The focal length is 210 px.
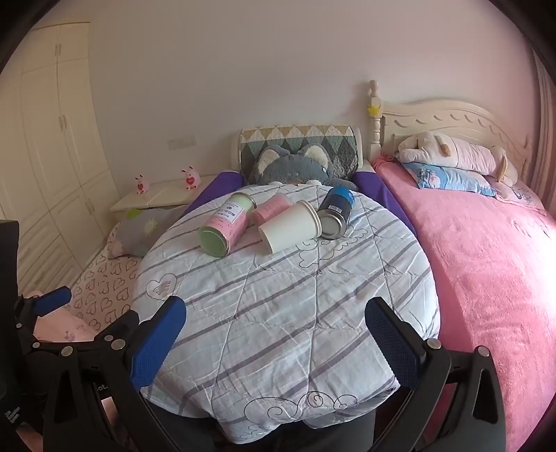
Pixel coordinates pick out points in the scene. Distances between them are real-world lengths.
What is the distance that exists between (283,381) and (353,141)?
1.189 m

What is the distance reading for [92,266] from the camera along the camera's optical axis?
3.521 ft

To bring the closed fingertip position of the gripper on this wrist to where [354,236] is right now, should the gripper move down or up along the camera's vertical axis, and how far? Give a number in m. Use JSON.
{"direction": "up", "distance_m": 0.040}

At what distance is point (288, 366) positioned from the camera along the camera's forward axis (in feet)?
0.690

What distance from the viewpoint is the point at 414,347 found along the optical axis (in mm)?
62

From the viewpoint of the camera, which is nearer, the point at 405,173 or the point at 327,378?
the point at 327,378

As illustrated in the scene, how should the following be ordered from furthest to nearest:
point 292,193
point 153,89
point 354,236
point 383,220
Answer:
point 153,89 → point 292,193 → point 383,220 → point 354,236

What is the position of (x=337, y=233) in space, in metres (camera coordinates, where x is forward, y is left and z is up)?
(0.373, -0.115, 0.009)

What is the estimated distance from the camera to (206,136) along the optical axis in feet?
4.348

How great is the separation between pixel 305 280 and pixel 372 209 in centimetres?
26.3

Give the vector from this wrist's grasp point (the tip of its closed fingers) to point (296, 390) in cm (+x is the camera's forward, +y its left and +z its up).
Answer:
(5.9, -2.3, -12.8)

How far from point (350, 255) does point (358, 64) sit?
49.10 inches

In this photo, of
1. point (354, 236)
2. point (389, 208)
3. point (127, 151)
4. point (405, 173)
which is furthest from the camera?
point (127, 151)

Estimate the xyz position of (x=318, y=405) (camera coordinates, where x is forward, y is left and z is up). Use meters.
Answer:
(0.175, -0.048, -0.179)

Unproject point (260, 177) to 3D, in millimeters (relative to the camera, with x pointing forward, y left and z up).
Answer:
(1089, 70, 315)

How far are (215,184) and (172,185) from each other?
64.8 cm

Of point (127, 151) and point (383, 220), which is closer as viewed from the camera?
point (383, 220)

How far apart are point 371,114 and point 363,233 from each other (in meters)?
1.029

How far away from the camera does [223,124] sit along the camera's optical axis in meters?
1.264

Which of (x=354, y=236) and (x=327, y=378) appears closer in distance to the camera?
(x=327, y=378)

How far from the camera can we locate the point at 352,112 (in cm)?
108.8

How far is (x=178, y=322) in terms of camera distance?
0.101 meters

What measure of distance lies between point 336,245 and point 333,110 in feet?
3.639

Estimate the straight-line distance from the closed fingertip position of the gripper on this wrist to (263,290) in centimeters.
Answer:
18.7

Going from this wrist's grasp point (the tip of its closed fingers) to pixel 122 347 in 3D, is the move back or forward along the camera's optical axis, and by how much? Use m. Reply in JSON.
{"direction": "back", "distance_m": 0.069}

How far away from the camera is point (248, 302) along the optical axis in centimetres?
29.3

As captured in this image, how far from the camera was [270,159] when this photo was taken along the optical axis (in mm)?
1068
